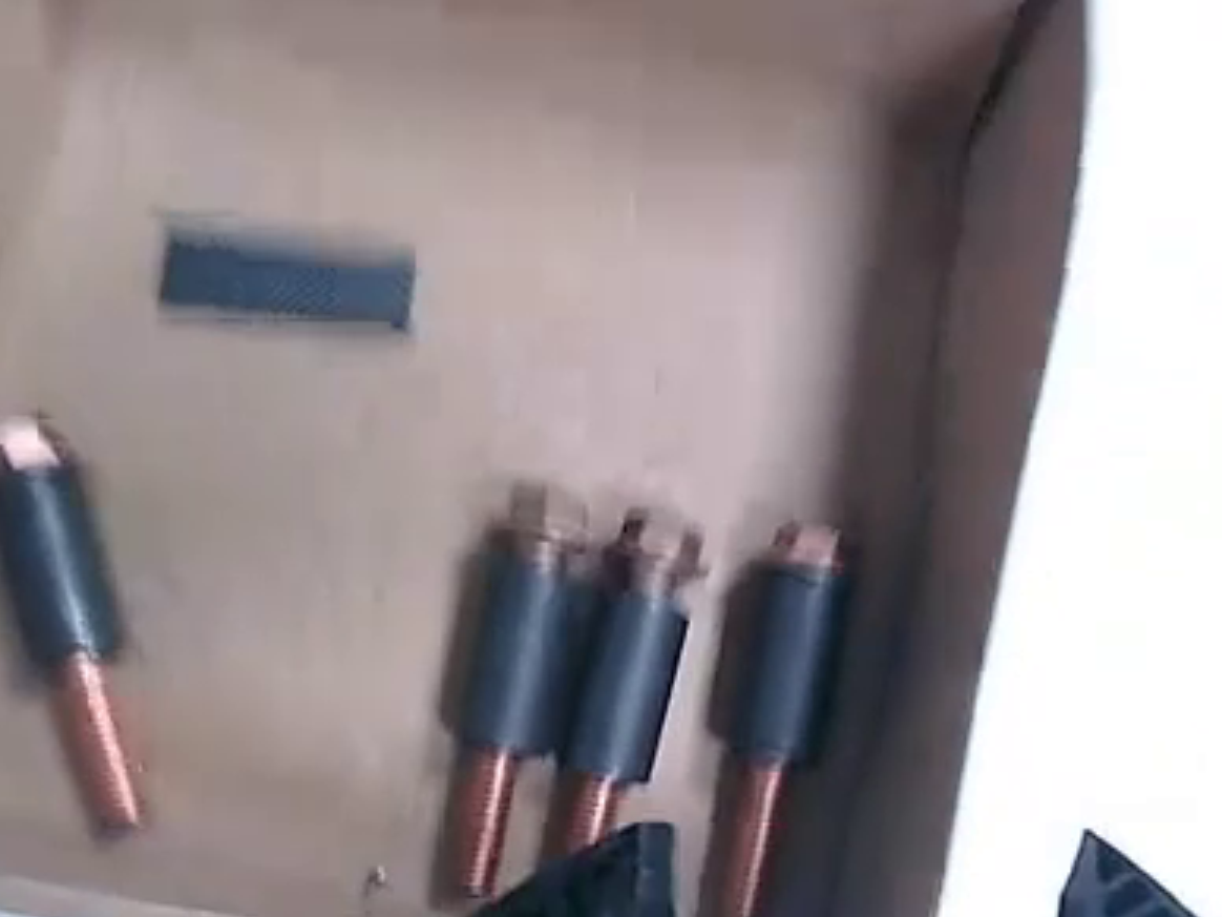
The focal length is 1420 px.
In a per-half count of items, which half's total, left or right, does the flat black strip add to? Left
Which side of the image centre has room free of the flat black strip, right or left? Right
